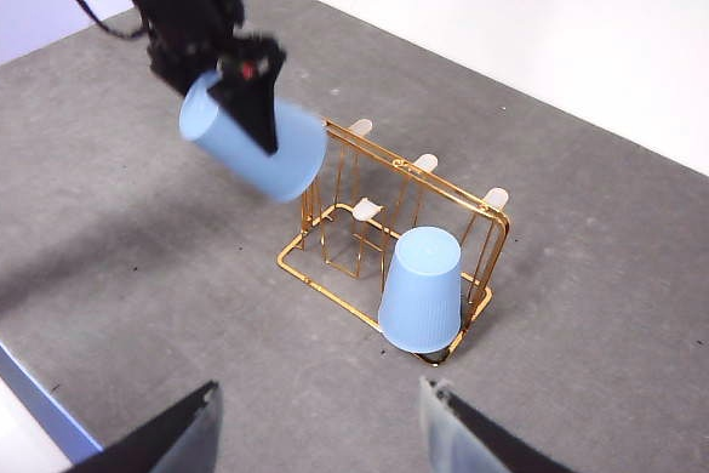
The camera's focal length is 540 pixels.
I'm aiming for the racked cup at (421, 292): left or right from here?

Right.

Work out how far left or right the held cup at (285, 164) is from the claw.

Around 3.8cm left.

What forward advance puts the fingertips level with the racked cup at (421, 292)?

The racked cup at (421, 292): 31.6cm.

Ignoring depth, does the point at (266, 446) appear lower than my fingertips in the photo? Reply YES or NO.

YES.

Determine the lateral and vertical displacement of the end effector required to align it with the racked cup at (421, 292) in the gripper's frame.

Shift 7.8cm right and 9.8cm down.

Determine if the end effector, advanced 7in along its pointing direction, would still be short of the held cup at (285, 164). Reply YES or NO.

YES

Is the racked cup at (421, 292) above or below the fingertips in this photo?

In the photo, the racked cup at (421, 292) is above the fingertips.

